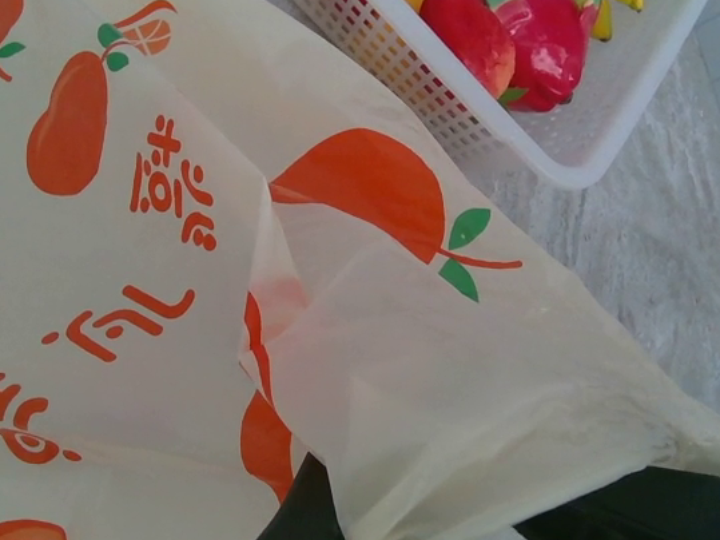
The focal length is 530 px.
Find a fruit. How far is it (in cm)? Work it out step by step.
Location: (67, 137)
Opposite edges: (55, 195), (84, 50)
Size in the image = √((84 - 55)² + (195 - 50)²) = 148 px
Actual size ≈ 6.3 cm
Distance from the camera = focal length × actual size / size in the image = 530 × 6.3 / 148 = 22.6 cm
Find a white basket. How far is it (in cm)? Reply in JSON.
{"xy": [571, 143], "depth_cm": 33.1}
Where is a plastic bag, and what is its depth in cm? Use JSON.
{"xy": [116, 103], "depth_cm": 21.1}
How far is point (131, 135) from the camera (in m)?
0.210
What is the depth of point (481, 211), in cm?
14.6
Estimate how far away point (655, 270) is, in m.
0.466
